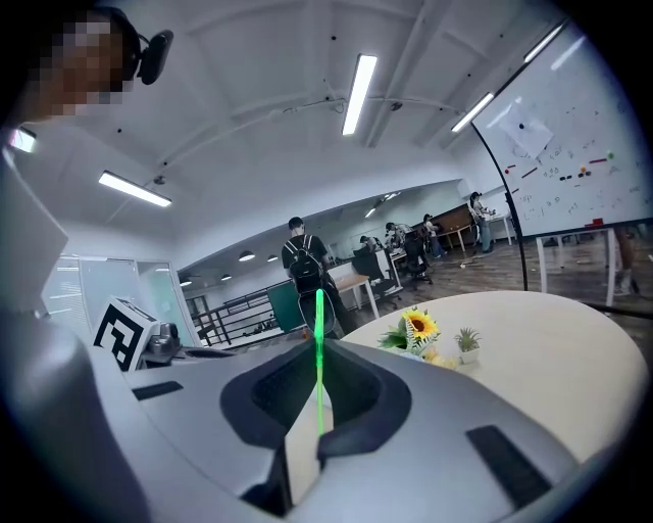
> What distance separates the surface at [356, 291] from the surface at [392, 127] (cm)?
348
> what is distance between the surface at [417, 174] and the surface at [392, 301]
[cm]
299
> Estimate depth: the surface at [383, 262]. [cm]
279
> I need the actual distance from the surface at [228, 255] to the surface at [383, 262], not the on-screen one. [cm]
431
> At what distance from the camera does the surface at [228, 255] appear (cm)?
425
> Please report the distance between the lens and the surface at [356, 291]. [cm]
279
